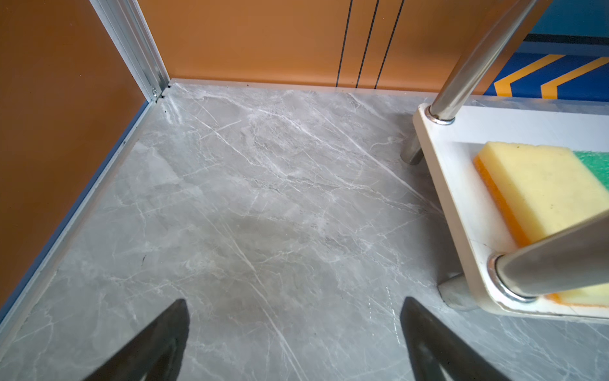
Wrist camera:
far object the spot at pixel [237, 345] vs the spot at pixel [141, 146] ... the spot at pixel [141, 146]
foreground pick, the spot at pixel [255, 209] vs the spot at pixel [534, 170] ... the spot at pixel [534, 170]
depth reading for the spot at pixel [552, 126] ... 9.5 inches
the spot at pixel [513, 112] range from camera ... 9.9 inches
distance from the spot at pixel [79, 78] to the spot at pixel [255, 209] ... 10.9 inches
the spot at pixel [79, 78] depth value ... 10.3 inches
